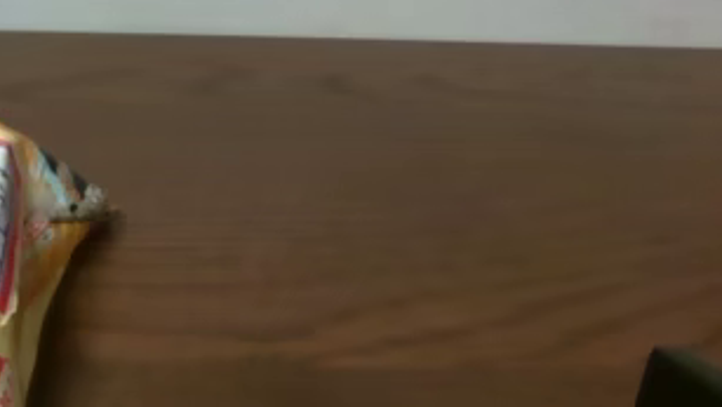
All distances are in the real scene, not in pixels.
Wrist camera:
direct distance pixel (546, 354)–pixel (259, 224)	14.8 centimetres
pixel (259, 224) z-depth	39.3 centimetres
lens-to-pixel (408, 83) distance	54.5 centimetres
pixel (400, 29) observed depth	60.7 centimetres
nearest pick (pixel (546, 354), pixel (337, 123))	pixel (546, 354)
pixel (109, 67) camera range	52.0 centimetres
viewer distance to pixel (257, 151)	44.9 centimetres
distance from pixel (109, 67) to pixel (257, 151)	15.2 centimetres
